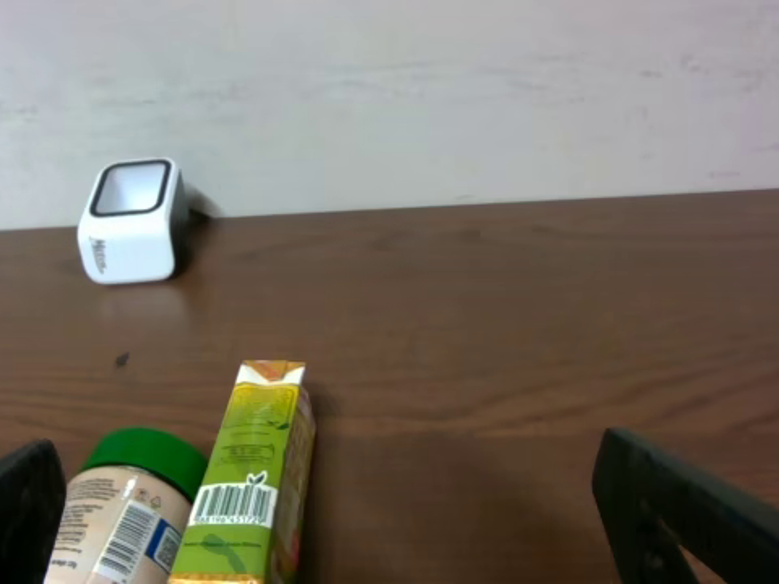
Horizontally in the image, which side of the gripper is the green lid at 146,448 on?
left
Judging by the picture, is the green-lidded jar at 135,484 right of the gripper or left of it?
left
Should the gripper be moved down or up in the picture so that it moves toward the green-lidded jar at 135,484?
down
